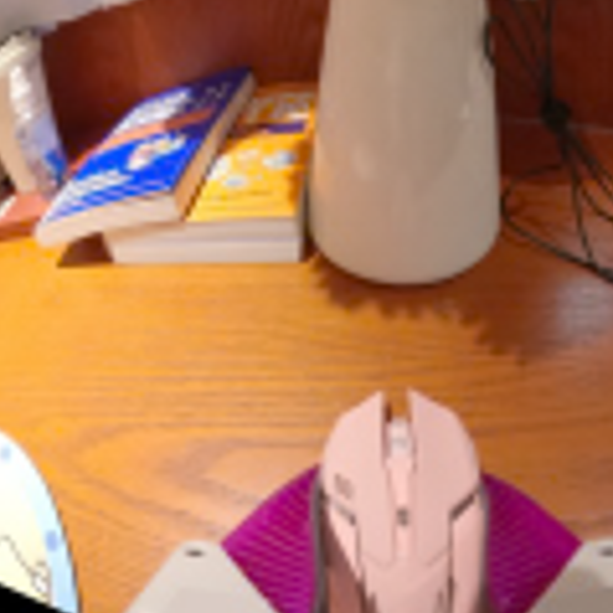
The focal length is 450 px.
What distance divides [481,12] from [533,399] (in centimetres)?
20.1

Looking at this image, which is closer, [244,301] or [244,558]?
[244,558]

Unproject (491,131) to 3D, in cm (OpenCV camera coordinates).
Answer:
(10.0, -9.9, 22.3)

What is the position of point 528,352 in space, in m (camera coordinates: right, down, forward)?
(0.120, 0.026, 0.225)

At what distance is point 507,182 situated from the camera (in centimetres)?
32.8

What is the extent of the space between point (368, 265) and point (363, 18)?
14.0 centimetres

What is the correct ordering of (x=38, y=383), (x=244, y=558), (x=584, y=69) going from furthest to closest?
(x=584, y=69)
(x=38, y=383)
(x=244, y=558)

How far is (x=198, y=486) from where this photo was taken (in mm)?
207

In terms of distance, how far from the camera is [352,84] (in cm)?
20.4

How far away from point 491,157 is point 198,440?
224mm

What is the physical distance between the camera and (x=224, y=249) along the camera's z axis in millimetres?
299

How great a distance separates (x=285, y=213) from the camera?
0.27 m

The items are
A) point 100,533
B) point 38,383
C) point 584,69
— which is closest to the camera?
point 100,533

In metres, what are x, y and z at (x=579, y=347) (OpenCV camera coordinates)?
(0.152, 0.024, 0.221)

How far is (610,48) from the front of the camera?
1.011ft

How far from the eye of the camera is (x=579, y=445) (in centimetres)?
18.5

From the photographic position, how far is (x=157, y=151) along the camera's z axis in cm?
31.4

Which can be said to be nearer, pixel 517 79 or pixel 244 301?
pixel 244 301

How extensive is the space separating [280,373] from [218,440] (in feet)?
0.16

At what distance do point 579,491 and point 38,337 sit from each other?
0.36 meters

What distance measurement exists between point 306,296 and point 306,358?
4.6 centimetres

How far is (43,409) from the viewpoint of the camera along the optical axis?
0.25m

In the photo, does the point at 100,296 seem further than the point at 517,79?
No
